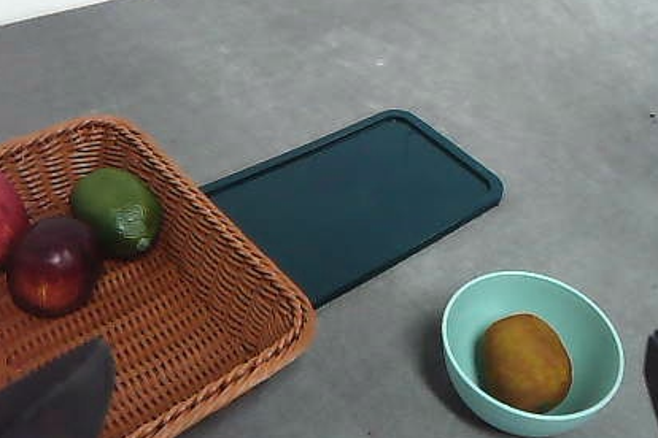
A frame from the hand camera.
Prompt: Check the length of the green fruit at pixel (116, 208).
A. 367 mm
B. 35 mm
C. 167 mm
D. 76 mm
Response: D

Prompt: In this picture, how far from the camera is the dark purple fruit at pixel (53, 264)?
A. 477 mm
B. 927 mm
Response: A

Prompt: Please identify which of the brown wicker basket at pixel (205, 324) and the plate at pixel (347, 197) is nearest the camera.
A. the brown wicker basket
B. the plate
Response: A

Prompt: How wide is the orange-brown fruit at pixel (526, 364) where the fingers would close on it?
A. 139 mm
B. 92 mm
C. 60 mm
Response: C

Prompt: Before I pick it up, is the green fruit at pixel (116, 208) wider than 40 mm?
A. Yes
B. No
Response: A

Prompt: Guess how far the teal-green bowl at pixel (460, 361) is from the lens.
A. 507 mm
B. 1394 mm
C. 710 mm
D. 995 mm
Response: A

